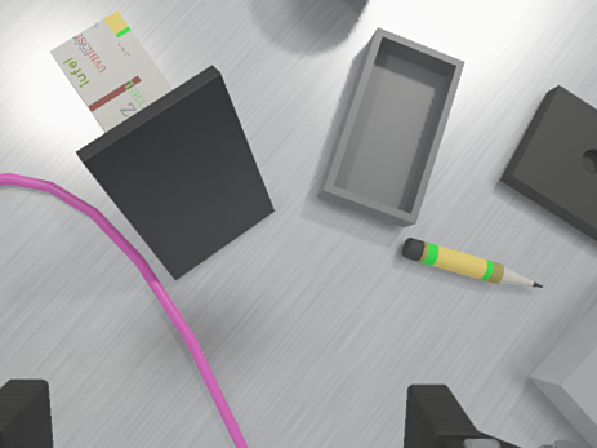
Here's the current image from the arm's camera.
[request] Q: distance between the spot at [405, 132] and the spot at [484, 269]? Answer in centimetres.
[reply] 10.0
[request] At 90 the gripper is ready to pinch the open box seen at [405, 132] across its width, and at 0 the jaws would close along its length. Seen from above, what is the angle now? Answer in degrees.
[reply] 72
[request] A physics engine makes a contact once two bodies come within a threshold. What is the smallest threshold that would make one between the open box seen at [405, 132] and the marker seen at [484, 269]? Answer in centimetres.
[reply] 0.7
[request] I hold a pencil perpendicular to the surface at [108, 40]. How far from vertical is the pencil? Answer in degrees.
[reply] 0
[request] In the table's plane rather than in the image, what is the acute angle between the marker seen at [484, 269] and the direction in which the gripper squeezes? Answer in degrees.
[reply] 15
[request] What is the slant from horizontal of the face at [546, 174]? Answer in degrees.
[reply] 0
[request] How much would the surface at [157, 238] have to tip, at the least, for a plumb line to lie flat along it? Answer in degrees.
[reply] 35
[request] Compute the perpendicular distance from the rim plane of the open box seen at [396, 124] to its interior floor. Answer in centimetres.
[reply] 1.5
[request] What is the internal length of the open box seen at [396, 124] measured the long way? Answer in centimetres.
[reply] 10.0
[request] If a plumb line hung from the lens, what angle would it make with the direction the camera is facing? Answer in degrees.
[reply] 12
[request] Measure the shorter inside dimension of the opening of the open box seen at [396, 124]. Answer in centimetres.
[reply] 5.1
